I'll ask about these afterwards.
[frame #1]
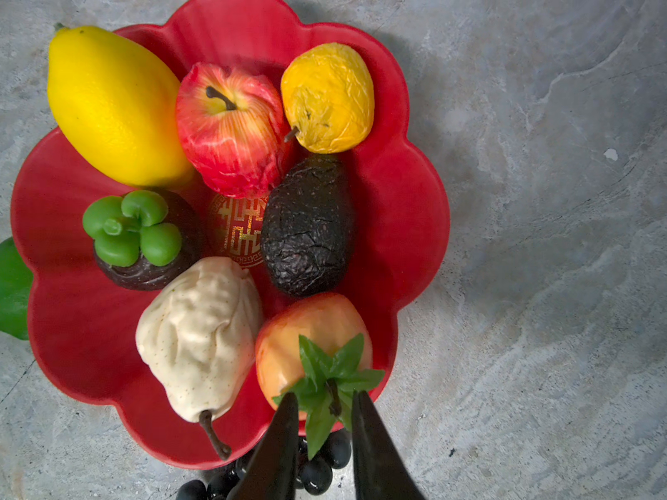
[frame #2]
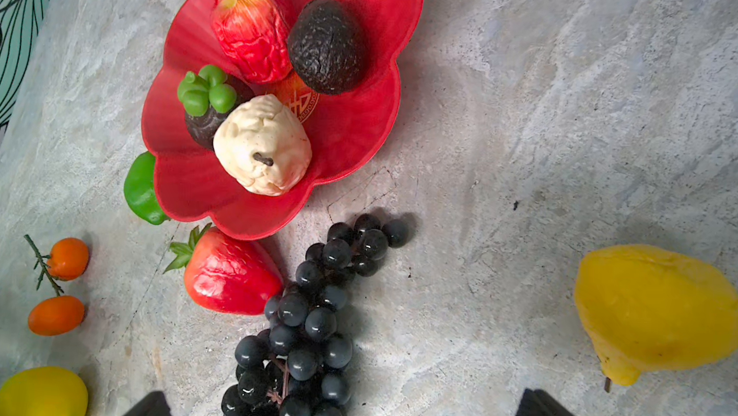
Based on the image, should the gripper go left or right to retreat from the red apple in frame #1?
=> Right
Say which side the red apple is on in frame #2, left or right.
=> Left
